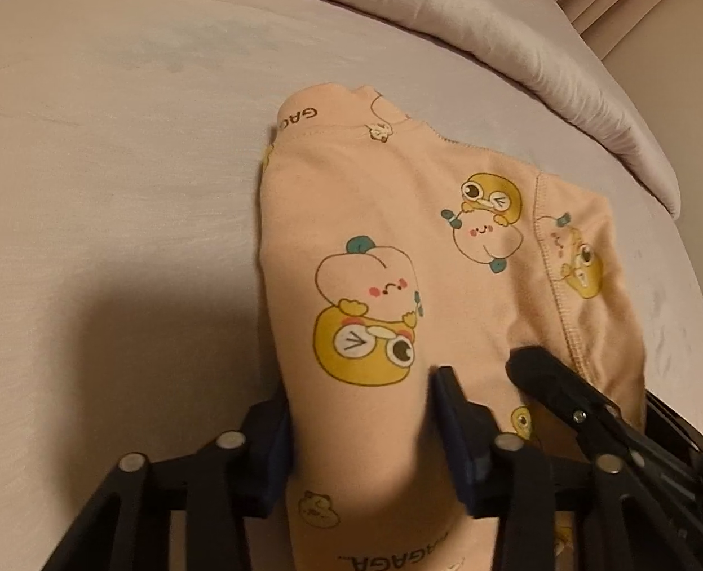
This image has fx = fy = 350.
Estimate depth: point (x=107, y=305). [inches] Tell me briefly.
Point (x=107, y=305) lies at roughly 3.7 inches from the camera.
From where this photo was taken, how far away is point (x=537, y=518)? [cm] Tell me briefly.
The distance between the lens and point (x=537, y=518) is 4.8 centimeters.
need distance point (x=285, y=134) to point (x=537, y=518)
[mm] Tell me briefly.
A straight line from point (x=285, y=134) to point (x=537, y=518) would be 139 millimeters long.
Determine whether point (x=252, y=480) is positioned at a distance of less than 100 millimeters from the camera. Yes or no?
Yes
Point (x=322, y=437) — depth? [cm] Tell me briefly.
The z-distance from the camera to point (x=322, y=437) is 8.6 centimeters.
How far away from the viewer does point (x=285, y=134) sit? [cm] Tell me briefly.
Point (x=285, y=134) sits 12.3 centimeters from the camera.
